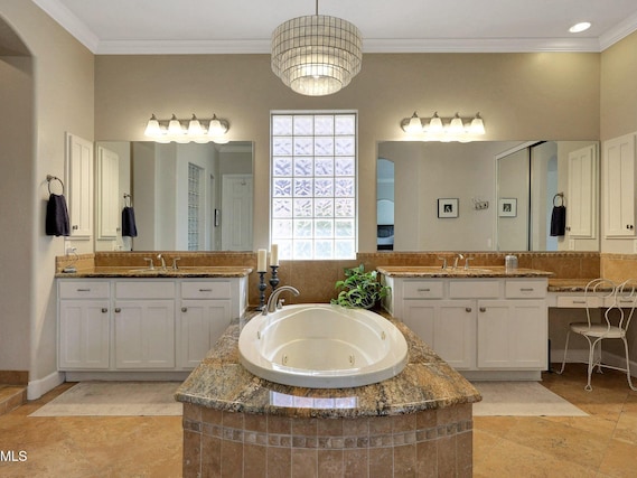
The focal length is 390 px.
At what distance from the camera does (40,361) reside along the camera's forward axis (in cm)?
282

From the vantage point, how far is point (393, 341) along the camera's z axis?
7.03ft

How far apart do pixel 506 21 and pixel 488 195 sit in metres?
1.42

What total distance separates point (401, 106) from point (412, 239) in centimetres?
120

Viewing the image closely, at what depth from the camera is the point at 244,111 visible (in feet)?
11.7

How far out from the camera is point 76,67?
3.24m

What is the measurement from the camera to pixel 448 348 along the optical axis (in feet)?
10.2

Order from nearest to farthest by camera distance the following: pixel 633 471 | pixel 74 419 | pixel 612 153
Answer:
pixel 633 471
pixel 74 419
pixel 612 153

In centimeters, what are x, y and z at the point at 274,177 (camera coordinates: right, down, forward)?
(-41, -57, 365)

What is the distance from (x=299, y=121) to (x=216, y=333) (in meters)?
2.01

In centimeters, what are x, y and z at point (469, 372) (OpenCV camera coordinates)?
(120, 106, 318)

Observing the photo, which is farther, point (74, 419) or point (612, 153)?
point (612, 153)

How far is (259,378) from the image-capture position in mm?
1717

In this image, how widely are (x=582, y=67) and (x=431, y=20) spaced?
1.53m

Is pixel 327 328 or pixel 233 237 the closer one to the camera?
pixel 327 328

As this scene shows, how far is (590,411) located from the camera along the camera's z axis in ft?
8.77

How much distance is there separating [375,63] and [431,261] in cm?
187

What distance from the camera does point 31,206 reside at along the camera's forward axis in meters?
2.74

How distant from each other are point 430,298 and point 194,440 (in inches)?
84.3

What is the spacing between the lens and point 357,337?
9.17 feet

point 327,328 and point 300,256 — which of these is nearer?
point 327,328

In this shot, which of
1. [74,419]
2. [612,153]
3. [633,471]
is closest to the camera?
[633,471]

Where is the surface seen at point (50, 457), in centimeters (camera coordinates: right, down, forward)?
(-141, 115, 203)
